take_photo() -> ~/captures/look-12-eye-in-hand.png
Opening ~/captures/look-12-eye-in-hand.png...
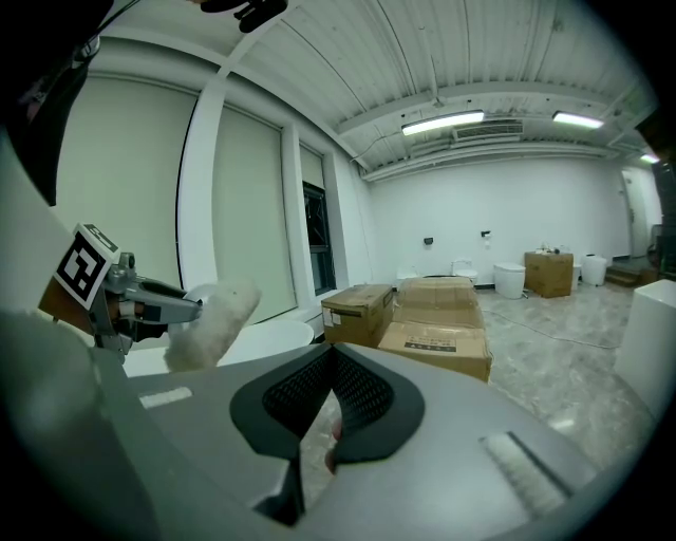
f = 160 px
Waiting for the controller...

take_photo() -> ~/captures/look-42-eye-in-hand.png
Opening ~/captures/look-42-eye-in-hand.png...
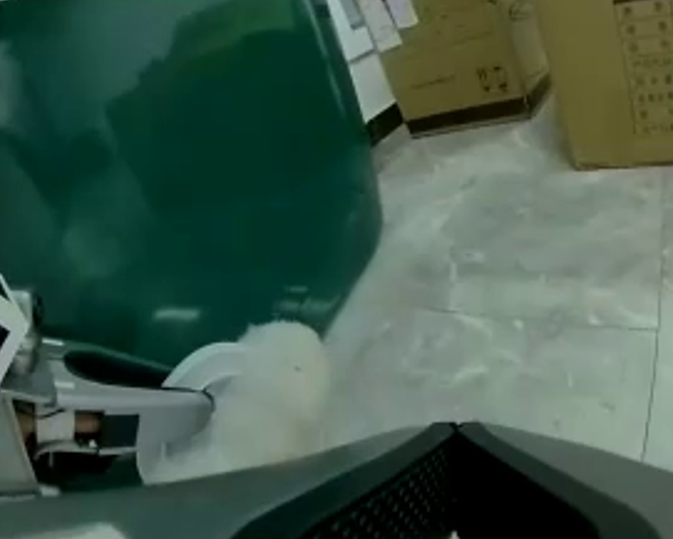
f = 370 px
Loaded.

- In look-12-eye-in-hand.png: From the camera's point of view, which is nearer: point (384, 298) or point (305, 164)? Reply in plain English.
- Between point (305, 164) and point (384, 298), the nearer to the camera turns out to be point (384, 298).
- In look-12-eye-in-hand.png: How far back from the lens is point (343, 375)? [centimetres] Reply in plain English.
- The camera's distance to point (343, 375) comes out to 9 centimetres.
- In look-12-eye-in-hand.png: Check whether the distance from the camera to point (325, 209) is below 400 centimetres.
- Yes
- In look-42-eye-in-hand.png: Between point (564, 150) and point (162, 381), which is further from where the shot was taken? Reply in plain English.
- Comparing point (564, 150) and point (162, 381), the more distant object is point (564, 150).
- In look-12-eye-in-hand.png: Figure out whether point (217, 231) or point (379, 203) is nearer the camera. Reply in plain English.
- Of point (379, 203) and point (217, 231), the lower depth value goes to point (217, 231).
